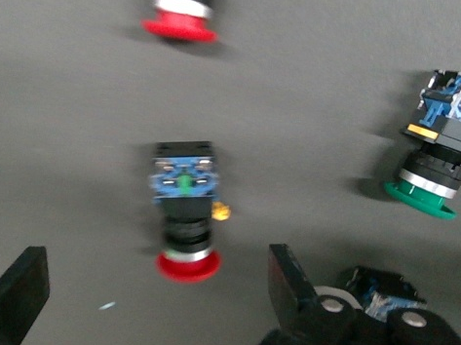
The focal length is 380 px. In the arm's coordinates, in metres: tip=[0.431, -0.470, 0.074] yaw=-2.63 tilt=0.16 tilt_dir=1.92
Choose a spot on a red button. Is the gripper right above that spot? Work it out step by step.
Red button: at (185, 215)
Where the gripper would land: (166, 217)
Offset right in the picture ≈ 0.011 m
Offset up in the picture ≈ 0.003 m
Picture right, in the arm's axes = (cos(yaw), sin(yaw)) = (cos(-2.63), sin(-2.63)) = (-0.872, -0.490)
Picture up, in the arm's axes = (-sin(yaw), cos(yaw)) = (0.490, -0.872)
Move = offset right * picture right + offset up * picture up = 0.011 * (-0.872, -0.490) + 0.003 * (0.490, -0.872) = (-0.008, -0.008) m
Goal = tip + move = (0.431, -0.470) + (-0.008, -0.008) = (0.423, -0.478) m
Distance to move = sqrt((-0.008)^2 + (-0.008)^2) = 0.011 m
Lined up (within 0.02 m)? 0.011 < 0.02, so yes
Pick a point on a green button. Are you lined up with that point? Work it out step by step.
Green button: at (439, 151)
Where the gripper would land: (166, 217)
Offset right in the picture ≈ 0.150 m
Offset up in the picture ≈ 0.035 m
Picture right, in the arm's axes = (cos(yaw), sin(yaw)) = (cos(-2.63), sin(-2.63)) = (-0.872, -0.490)
Picture up, in the arm's axes = (-sin(yaw), cos(yaw)) = (0.490, -0.872)
Move = offset right * picture right + offset up * picture up = 0.150 * (-0.872, -0.490) + 0.035 * (0.490, -0.872) = (-0.114, -0.104) m
Goal = tip + move = (0.431, -0.470) + (-0.114, -0.104) = (0.317, -0.574) m
Distance to move = sqrt((-0.114)^2 + (-0.104)^2) = 0.154 m
Lined up (within 0.02 m)? 0.154 >= 0.02, so no
